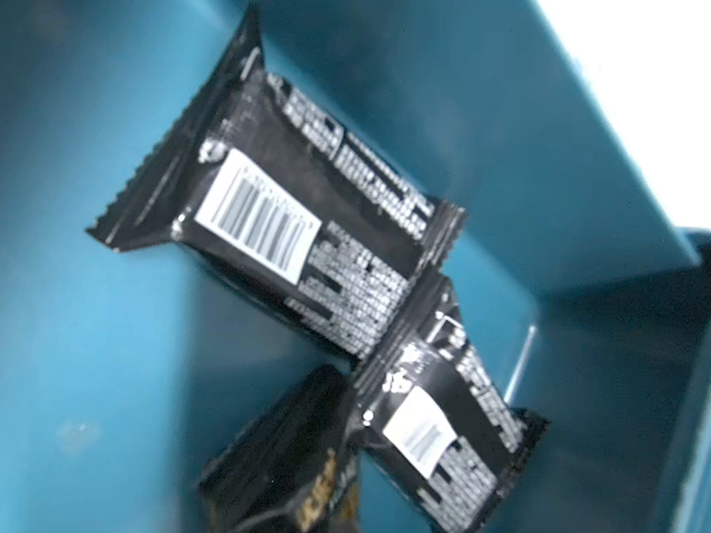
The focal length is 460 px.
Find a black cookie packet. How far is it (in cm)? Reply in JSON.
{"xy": [258, 184], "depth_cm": 9.6}
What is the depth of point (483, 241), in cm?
14.8
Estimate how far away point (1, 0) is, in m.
0.08
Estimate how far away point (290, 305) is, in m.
0.11
